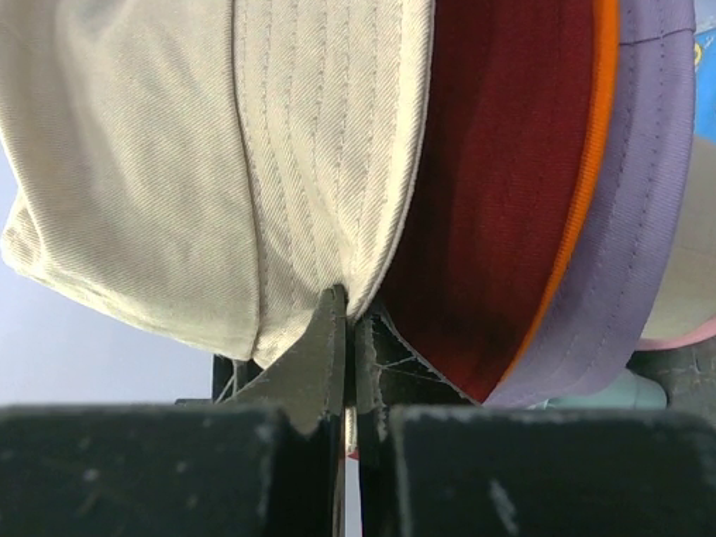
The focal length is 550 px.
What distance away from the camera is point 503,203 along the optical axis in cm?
12.8

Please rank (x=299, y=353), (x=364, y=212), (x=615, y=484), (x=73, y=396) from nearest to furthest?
1. (x=615, y=484)
2. (x=299, y=353)
3. (x=364, y=212)
4. (x=73, y=396)

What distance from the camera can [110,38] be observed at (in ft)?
0.461

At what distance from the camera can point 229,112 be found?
131 mm

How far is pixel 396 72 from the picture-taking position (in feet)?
0.382

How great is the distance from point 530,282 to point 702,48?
1.831 feet

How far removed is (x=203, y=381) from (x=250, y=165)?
2.509 ft

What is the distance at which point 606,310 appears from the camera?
5.64 inches

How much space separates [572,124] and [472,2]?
37 mm

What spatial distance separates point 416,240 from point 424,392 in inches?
2.20

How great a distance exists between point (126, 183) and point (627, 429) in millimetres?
133

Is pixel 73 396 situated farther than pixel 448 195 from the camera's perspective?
Yes

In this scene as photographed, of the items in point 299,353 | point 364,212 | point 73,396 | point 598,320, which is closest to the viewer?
point 299,353

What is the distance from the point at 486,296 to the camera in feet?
0.440

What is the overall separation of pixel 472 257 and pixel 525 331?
23 mm

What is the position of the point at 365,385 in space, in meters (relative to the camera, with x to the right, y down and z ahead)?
(0.001, 0.018, 0.085)

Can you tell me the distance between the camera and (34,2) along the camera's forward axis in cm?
14.4

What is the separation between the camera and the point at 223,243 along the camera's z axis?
0.139 meters

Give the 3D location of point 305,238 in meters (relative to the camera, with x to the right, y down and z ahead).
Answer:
(-0.013, -0.007, 0.134)

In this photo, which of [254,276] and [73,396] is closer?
[254,276]

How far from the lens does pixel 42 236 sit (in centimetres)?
13.5

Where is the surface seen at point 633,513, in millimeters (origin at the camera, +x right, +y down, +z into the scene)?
(15, 14, 31)

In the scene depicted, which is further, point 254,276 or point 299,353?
point 254,276
